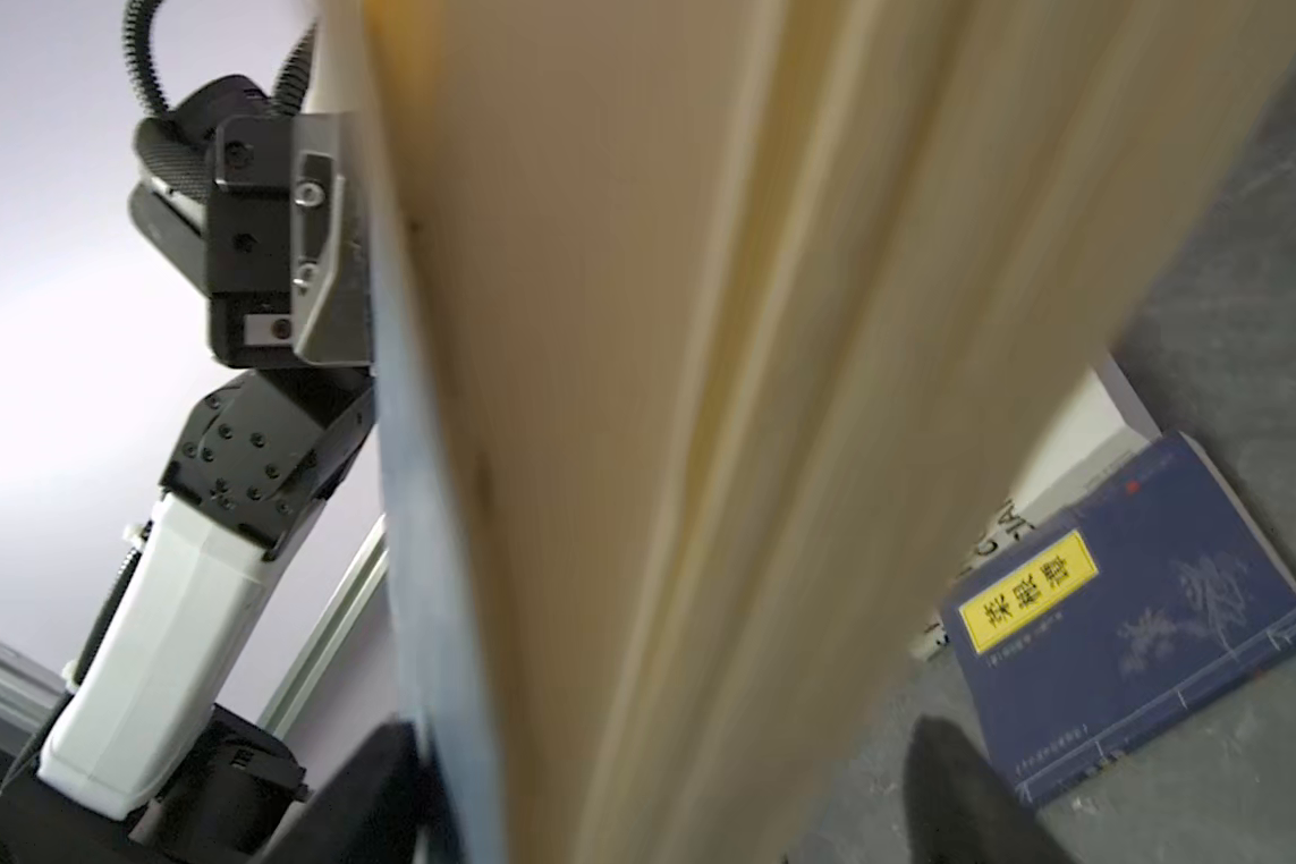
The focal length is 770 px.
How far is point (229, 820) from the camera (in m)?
0.386
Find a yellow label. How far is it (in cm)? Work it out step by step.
Position in the image: (1026, 594)
Opposite edges: (969, 631), (1089, 552)
Size in pixels = sqrt((1089 - 969)**2 + (631 - 552)**2) = 144 px
True size ~ 9.0 cm
Distance from the camera = focal length * true size / size in pixels = 770 * 9.0 / 144 = 48.1 cm
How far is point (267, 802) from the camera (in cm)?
40.4
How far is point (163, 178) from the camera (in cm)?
26.3
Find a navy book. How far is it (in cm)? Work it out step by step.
Position in the image: (1140, 603)
Opposite edges: (980, 720), (1255, 527)
Size in pixels = sqrt((1255 - 980)**2 + (720 - 527)**2) = 336 px
True size ~ 18.3 cm
Distance from the camera = focal length * true size / size in pixels = 770 * 18.3 / 336 = 41.9 cm
